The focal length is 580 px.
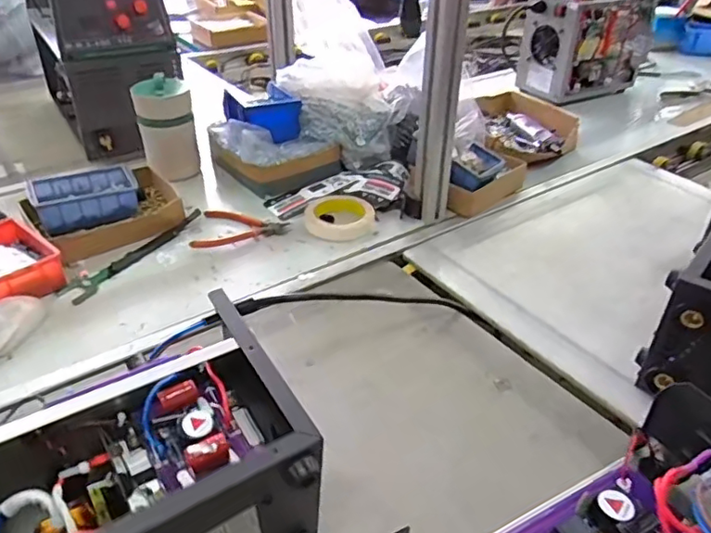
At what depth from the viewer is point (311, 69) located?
1057 millimetres

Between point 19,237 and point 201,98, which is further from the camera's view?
point 201,98

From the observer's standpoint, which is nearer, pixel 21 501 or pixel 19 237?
pixel 21 501

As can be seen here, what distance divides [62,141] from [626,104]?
1.430 meters

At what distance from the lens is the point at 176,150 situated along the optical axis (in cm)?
100.2

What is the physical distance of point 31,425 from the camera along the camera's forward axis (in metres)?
0.402

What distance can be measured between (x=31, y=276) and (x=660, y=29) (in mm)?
1935

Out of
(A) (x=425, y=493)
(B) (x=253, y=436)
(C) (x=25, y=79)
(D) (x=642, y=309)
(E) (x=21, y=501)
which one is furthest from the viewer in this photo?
(C) (x=25, y=79)

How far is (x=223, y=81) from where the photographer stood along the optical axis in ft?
5.329

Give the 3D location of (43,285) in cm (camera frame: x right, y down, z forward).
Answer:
(-39.7, 2.5, 73.6)

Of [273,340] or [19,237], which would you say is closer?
[273,340]

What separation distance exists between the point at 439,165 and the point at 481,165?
126mm

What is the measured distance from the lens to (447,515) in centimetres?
50.6

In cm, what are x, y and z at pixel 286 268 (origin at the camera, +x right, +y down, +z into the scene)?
(-9.4, 0.3, 79.7)

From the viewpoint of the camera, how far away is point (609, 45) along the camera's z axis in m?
1.453

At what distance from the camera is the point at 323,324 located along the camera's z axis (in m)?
0.727

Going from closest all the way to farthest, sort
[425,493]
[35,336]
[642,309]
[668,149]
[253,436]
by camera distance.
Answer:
1. [253,436]
2. [425,493]
3. [35,336]
4. [642,309]
5. [668,149]

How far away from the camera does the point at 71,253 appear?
2.709 ft

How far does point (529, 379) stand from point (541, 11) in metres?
1.025

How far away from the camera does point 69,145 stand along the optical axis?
121.4cm

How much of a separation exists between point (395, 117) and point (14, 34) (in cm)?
107.5

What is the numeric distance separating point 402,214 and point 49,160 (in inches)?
28.82

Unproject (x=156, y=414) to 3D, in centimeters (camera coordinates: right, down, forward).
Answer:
(-14.3, 10.6, 41.5)
